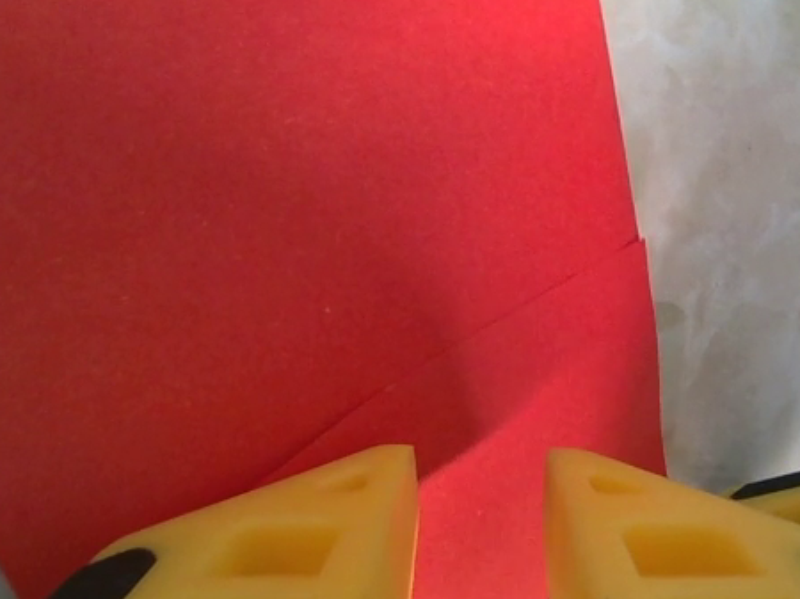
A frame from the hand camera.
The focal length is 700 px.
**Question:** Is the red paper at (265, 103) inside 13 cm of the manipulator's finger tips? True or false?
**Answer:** True.

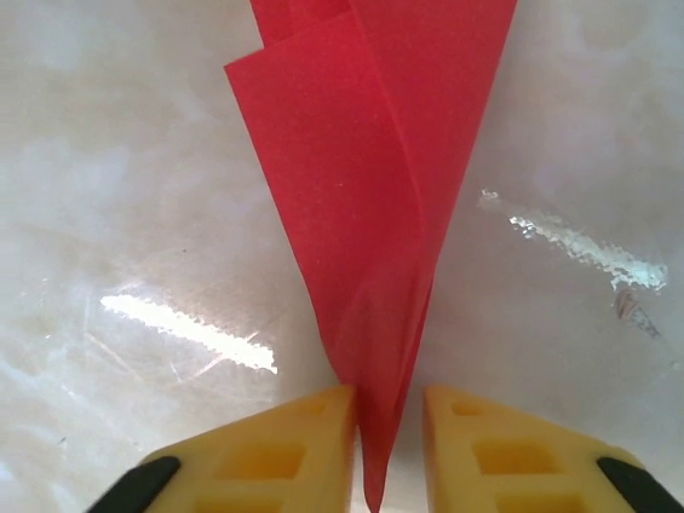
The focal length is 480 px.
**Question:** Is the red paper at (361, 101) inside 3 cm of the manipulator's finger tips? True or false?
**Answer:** False.

